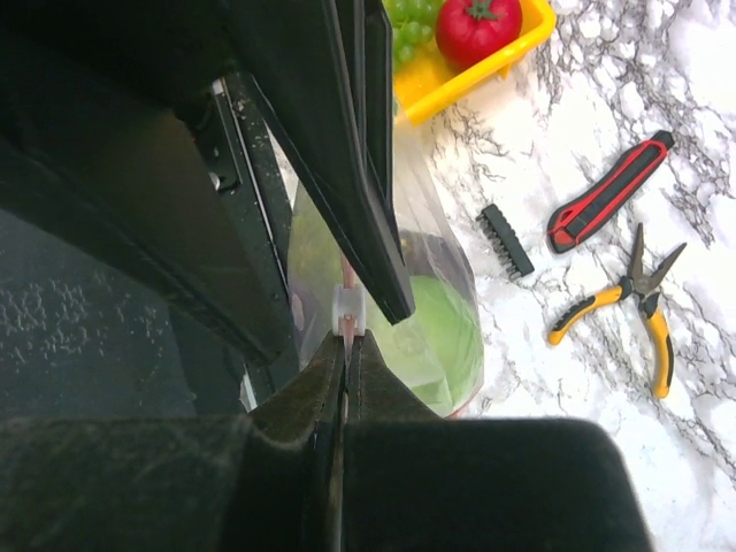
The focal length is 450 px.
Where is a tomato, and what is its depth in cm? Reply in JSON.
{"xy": [474, 29], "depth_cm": 41.2}
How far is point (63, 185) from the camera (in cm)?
7.7
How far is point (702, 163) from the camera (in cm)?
44.3
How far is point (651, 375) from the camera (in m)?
0.42
